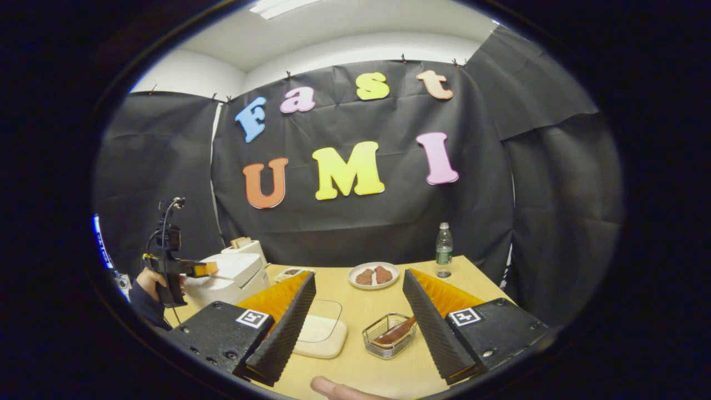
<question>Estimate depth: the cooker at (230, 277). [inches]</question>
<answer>Looks like 13.9 inches.</answer>
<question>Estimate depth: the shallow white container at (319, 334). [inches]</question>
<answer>Looks like 12.3 inches.</answer>
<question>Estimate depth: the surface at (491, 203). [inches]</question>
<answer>Looks like 30.3 inches.</answer>
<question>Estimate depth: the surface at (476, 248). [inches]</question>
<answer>Looks like 31.4 inches.</answer>
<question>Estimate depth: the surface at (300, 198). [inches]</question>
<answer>Looks like 36.3 inches.</answer>
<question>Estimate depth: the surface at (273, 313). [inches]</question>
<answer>Looks like 2.9 inches.</answer>
